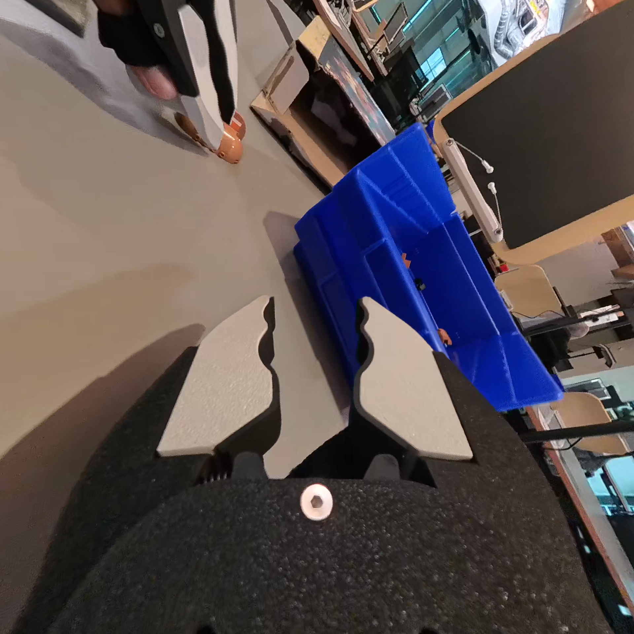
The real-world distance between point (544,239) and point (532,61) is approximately 0.301 m.
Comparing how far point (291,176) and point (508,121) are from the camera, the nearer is point (291,176).
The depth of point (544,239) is 0.466 m.
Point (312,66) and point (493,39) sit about 7.029 m from each other.
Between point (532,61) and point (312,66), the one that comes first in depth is point (312,66).
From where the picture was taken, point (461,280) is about 0.424 m away.
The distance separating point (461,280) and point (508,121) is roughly 0.311 m.
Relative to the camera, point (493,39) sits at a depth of 4.698 m.
